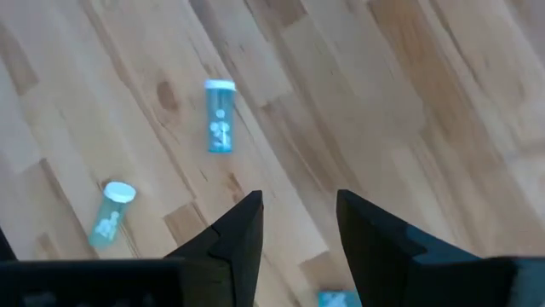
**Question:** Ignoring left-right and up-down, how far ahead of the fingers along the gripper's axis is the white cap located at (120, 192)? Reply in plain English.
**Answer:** That'd be 13.4 centimeters.

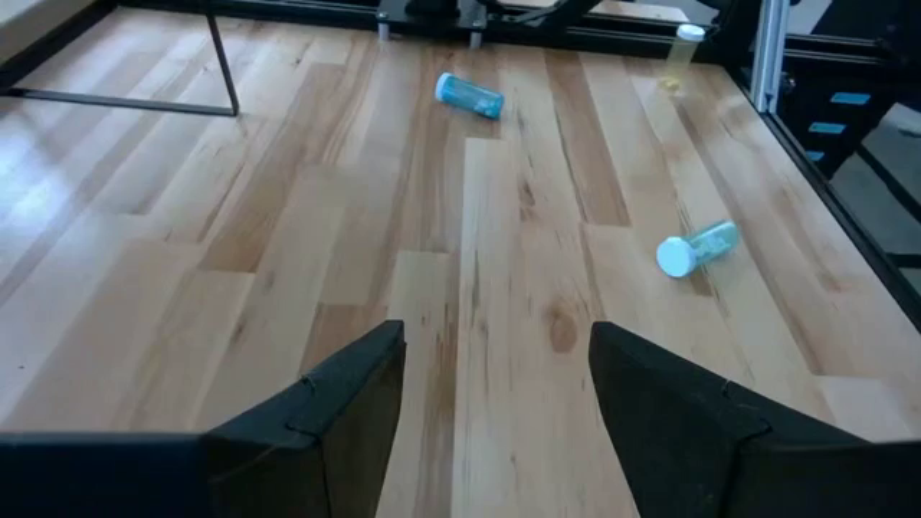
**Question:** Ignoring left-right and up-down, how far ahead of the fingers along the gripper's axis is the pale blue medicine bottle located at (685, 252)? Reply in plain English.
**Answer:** That'd be 20.1 centimeters.

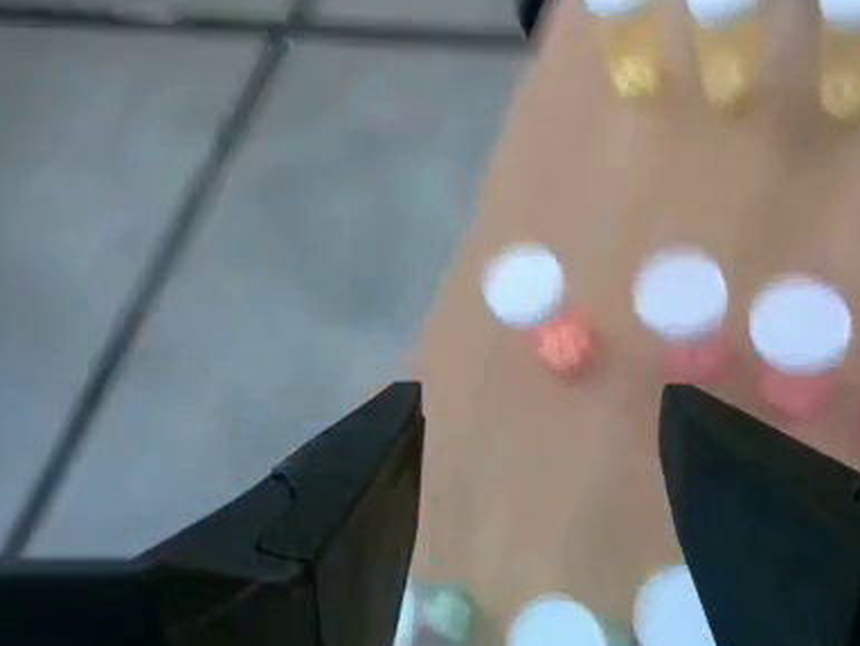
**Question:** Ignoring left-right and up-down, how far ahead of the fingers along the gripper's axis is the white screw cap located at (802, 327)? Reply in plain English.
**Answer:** That'd be 9.0 centimeters.

